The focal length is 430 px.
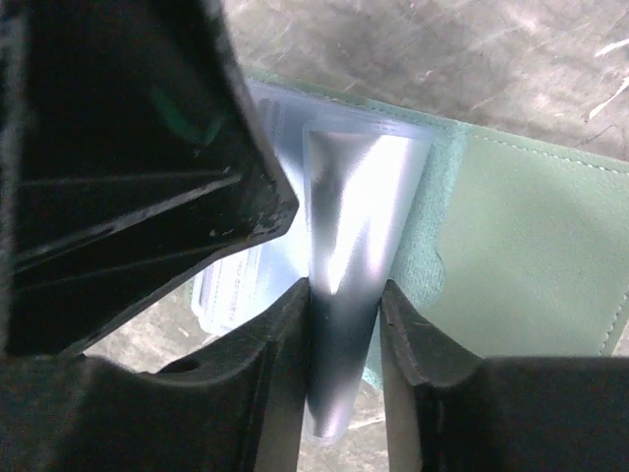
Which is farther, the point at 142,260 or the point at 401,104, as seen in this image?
the point at 401,104

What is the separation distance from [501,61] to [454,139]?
29 millimetres

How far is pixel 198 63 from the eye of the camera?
73 mm

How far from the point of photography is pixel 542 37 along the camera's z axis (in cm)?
13.1

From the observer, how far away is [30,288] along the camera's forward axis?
0.08 meters

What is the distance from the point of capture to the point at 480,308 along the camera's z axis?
0.16 m

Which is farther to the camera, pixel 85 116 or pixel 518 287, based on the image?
pixel 518 287

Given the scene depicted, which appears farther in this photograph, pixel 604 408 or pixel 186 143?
pixel 186 143

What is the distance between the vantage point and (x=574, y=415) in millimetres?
29

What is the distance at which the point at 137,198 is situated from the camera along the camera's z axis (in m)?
0.08

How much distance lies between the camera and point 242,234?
11.3 centimetres

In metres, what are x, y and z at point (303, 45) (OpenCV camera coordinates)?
(-0.004, -0.070, 0.157)

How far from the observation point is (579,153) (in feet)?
0.44

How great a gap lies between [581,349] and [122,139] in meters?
0.16

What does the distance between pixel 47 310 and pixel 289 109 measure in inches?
3.65

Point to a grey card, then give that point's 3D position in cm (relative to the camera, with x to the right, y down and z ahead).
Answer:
[355, 197], at (1.2, -1.1, 12.2)

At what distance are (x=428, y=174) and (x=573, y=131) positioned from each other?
0.05 m

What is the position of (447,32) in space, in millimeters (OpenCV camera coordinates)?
(45, -69, 140)
